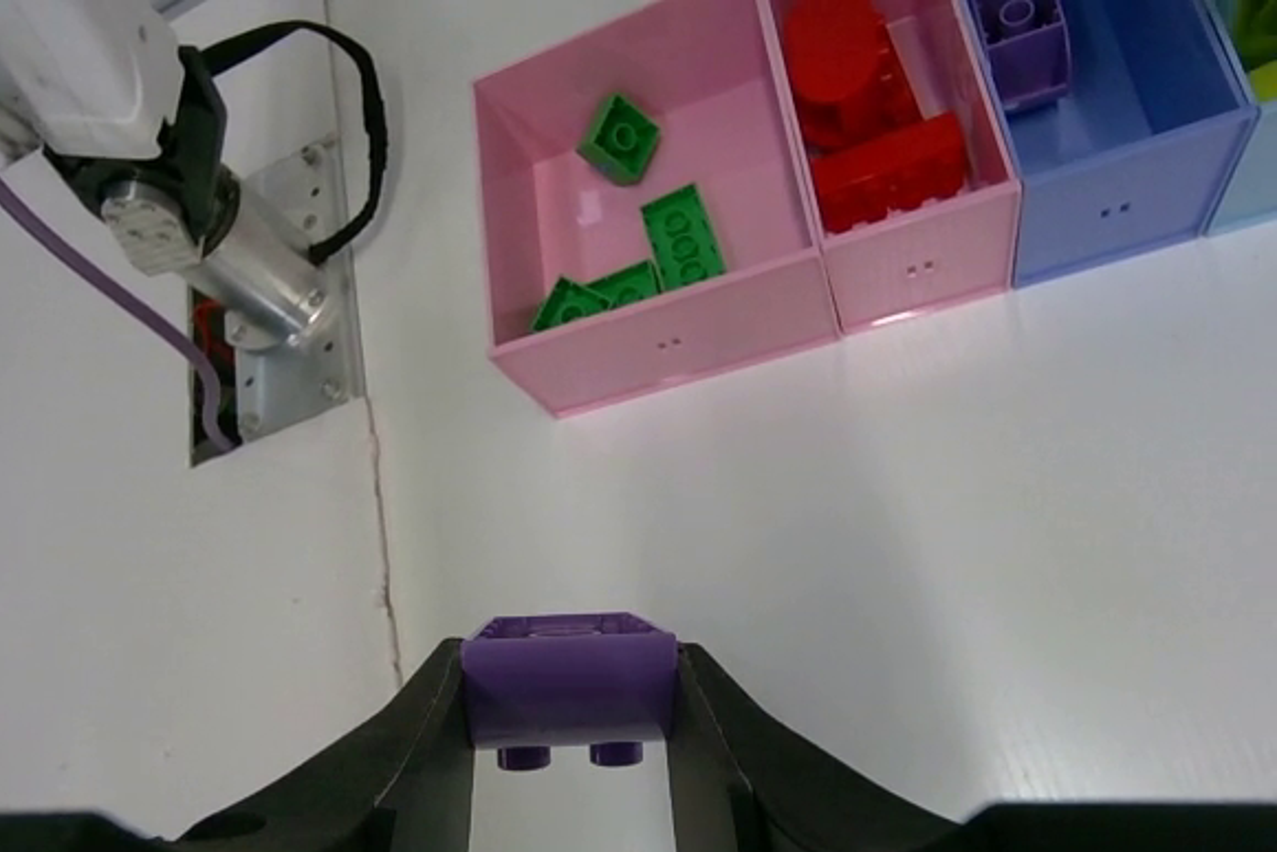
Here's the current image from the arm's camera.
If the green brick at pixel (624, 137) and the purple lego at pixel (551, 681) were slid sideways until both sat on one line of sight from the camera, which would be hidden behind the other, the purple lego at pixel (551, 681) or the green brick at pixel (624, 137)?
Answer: the green brick
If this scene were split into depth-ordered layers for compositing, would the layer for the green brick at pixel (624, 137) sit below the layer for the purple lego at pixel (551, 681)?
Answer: yes
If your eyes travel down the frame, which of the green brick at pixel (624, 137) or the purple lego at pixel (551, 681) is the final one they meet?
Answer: the purple lego
